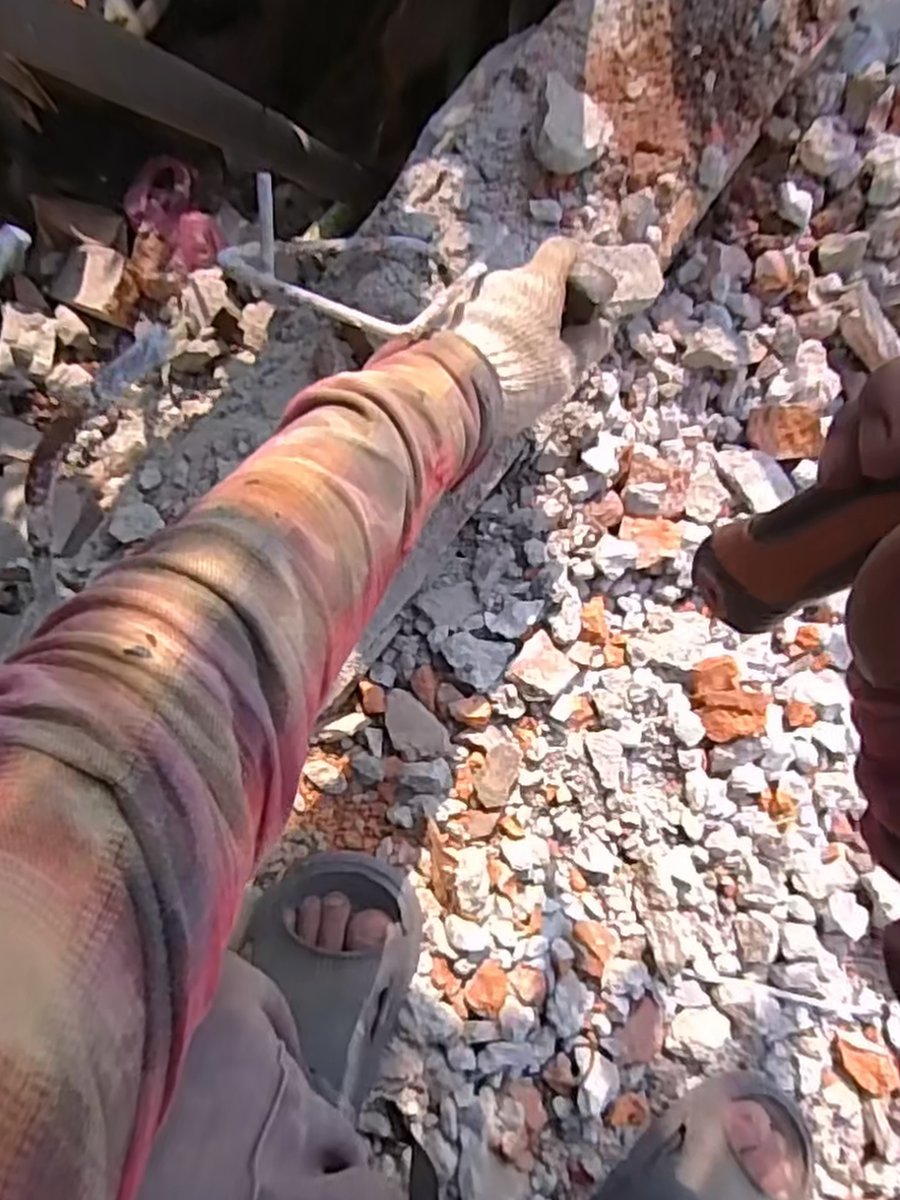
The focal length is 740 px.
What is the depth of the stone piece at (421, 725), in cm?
53.8
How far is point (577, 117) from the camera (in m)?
0.536
